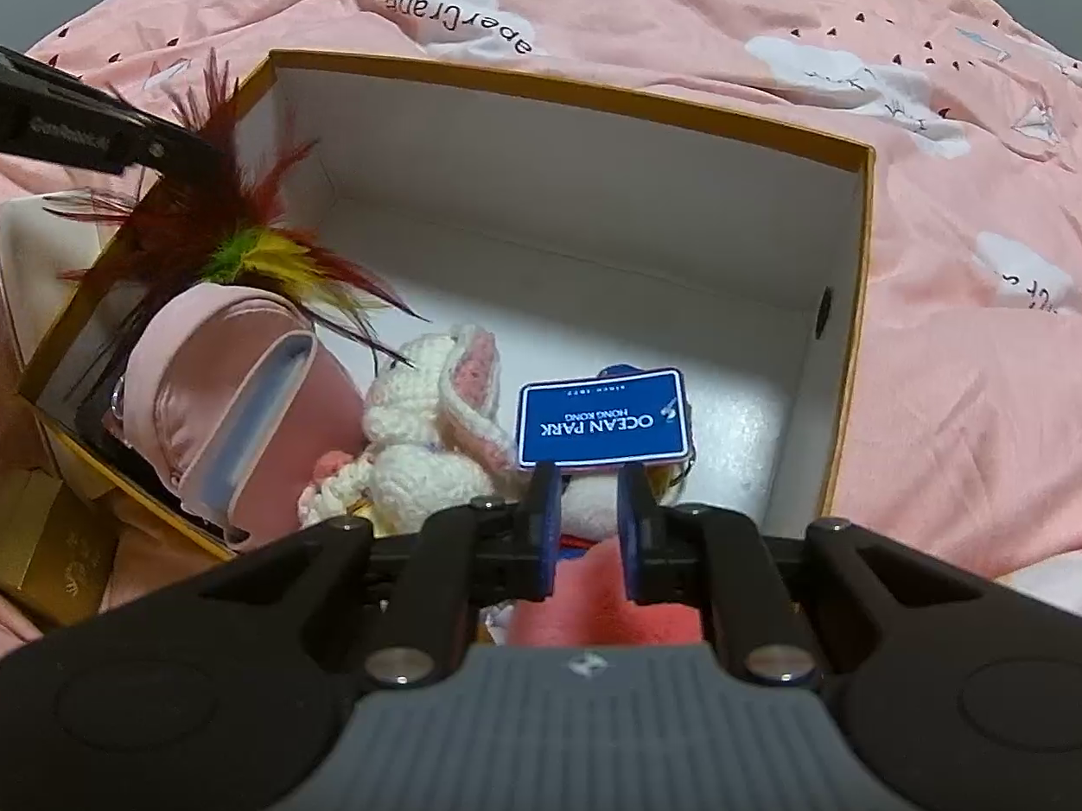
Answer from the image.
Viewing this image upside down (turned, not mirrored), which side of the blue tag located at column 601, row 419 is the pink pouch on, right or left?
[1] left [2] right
[2] right
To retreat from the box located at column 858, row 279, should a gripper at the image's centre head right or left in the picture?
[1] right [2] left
[2] left
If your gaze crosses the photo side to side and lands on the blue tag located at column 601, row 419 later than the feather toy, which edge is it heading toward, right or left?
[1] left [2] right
[2] right
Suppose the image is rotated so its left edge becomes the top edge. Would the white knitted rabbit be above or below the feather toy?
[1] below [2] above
[1] below
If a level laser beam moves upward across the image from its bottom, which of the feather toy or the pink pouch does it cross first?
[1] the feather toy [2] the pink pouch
[2] the pink pouch
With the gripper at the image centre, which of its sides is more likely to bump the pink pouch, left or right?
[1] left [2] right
[1] left
